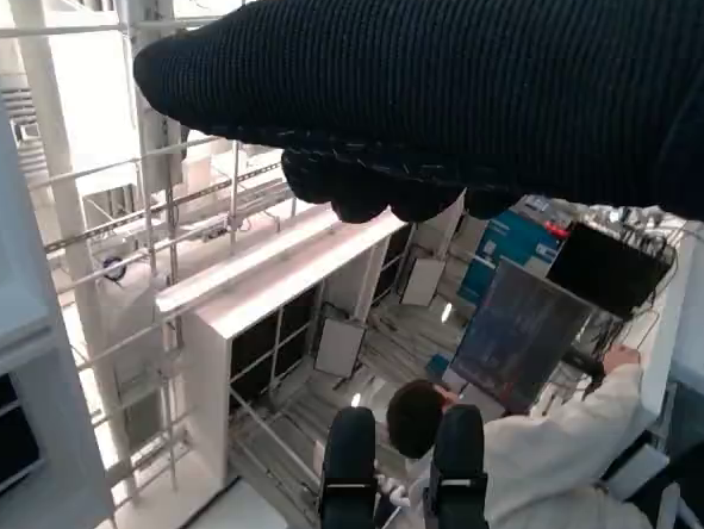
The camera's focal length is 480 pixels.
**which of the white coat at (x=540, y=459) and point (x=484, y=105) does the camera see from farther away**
white coat at (x=540, y=459)

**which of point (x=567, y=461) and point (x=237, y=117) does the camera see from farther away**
point (x=567, y=461)

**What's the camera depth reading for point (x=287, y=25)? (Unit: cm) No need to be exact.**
7

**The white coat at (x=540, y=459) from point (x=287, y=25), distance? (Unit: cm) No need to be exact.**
90

